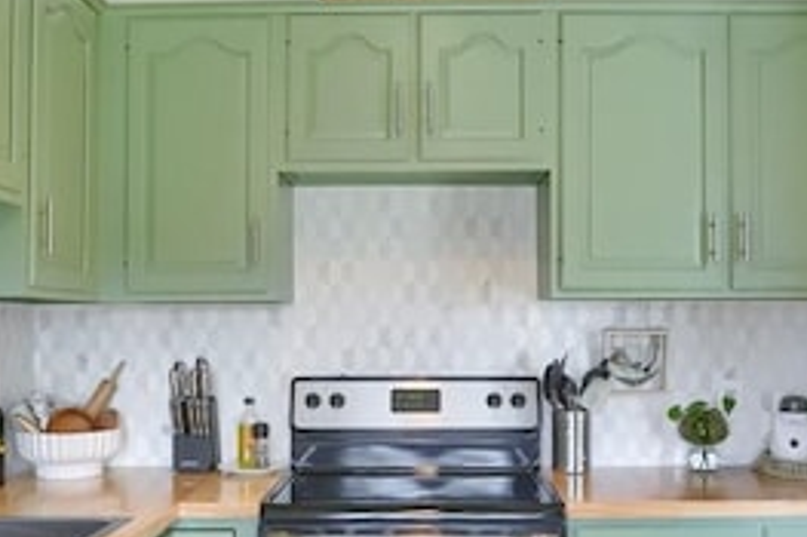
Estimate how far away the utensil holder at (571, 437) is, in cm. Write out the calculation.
Edges: (572, 407), (572, 475)
Real size ≈ 20.9 cm
Apparent size = 475 - 407 = 68 px
Focal length ≈ 910 px
Depth = focal length × real size / apparent size = 910 × 20.9 / 68 = 279.7 cm
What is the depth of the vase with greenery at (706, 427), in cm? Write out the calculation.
Edges: (701, 398), (701, 472)
Real size ≈ 22.2 cm
Apparent size = 472 - 398 = 74 px
Depth = focal length × real size / apparent size = 910 × 22.2 / 74 = 273.0 cm
